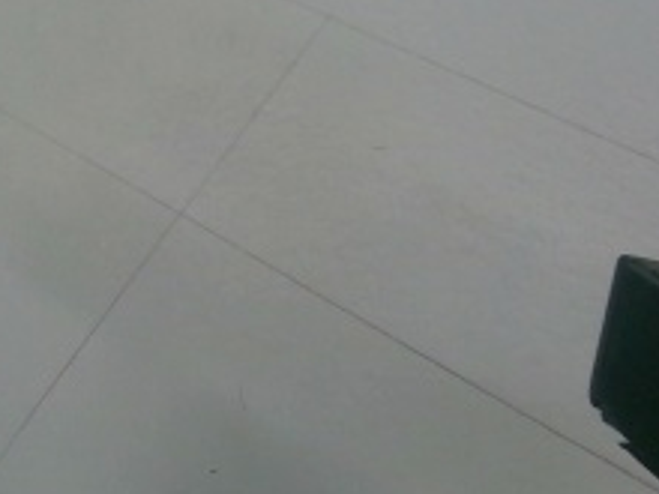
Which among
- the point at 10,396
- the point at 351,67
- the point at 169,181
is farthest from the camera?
the point at 351,67

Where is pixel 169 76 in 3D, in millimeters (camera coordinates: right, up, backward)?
(-56, 60, -221)

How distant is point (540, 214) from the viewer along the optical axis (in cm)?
21.1

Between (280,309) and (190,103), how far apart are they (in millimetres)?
79

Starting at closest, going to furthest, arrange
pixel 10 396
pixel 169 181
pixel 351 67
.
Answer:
pixel 10 396 → pixel 169 181 → pixel 351 67

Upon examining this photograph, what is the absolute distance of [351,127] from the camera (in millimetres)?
218

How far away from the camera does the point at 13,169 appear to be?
202mm

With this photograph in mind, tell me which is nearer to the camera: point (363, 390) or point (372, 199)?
point (363, 390)

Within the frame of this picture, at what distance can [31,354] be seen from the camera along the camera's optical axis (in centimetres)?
18.0

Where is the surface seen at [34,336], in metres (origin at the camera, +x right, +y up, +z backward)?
(-0.087, -0.027, -0.182)

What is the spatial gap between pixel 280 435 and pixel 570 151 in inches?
5.01

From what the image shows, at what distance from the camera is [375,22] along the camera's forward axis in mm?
236

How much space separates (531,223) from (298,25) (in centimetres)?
10.4

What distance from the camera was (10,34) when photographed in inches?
8.78

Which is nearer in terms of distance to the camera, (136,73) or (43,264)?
(43,264)

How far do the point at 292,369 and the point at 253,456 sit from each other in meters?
0.026

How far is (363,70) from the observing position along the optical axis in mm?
228

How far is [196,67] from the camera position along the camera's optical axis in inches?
8.78

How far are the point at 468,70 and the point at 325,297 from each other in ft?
0.313

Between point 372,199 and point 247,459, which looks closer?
point 247,459

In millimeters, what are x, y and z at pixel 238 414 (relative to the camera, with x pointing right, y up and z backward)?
(-26, -46, -179)

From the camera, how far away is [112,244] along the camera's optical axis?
0.195 meters

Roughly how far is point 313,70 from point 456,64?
4.8 centimetres
